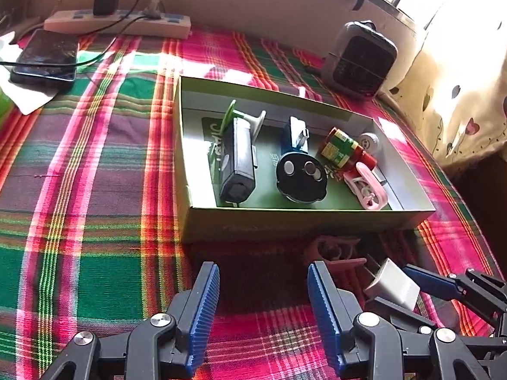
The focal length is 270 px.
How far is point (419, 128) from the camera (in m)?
0.600
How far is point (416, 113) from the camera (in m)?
0.606
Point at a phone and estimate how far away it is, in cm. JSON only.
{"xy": [61, 47], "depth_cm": 21.8}
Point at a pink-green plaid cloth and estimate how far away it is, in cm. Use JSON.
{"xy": [46, 229], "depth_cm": 12.4}
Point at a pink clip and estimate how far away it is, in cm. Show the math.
Position in the image: (361, 180)
Edge pixels: (355, 195), (377, 179)
Size in pixels = sqrt((377 - 355)^2 + (195 - 179)^2) = 27 px
Real size: about 2.6 cm
Depth = focal length * real size / size in pixels = 270 * 2.6 / 27 = 26.0 cm
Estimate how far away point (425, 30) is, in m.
0.529
